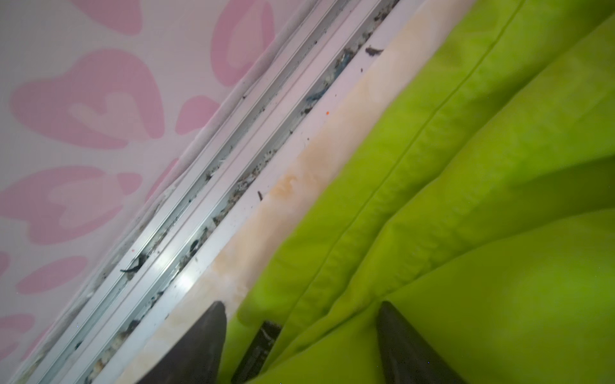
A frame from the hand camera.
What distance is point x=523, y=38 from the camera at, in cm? approximately 8.5 centimeters
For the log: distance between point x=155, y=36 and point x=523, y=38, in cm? approximately 16.3 centimeters
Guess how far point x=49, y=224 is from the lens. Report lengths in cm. approximately 12.8 centimeters
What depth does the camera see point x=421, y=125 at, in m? approximately 0.095 meters
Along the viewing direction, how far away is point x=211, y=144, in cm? approximately 14.4 centimeters
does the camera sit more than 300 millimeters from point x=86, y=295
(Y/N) N
